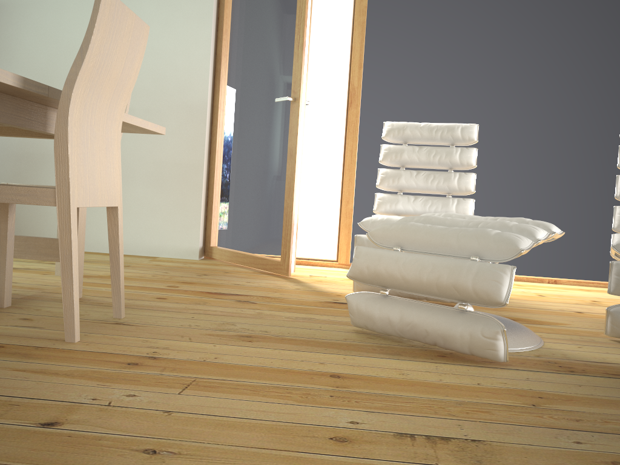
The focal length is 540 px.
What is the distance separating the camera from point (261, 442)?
3.27 feet

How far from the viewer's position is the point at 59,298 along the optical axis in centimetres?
212

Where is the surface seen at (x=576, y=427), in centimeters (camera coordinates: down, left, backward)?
(46, -58, -116)

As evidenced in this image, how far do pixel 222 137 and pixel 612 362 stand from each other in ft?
8.67

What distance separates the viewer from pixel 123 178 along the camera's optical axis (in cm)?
363

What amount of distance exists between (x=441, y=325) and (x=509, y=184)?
7.28 ft

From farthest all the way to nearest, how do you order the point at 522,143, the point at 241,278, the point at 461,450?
the point at 522,143
the point at 241,278
the point at 461,450

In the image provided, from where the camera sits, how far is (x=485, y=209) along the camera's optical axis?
11.8ft

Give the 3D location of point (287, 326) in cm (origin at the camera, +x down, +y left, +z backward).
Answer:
(39, 8, -191)

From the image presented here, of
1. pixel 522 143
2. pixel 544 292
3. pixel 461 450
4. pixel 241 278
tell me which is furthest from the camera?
pixel 522 143

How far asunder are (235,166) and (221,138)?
0.27 metres

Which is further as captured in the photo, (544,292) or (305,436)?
(544,292)

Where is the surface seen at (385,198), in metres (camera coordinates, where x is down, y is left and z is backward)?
(-0.11, -0.44, -3.13)

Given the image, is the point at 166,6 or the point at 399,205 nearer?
the point at 399,205

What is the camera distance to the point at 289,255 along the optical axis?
301cm

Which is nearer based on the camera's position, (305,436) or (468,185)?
(305,436)

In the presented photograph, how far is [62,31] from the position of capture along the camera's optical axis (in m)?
3.63

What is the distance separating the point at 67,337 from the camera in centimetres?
154

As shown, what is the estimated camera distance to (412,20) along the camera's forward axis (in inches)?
142

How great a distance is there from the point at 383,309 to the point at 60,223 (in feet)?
3.37

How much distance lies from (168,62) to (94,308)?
2104mm

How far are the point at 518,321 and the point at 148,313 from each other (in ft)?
4.93

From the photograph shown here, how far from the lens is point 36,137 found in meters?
2.12
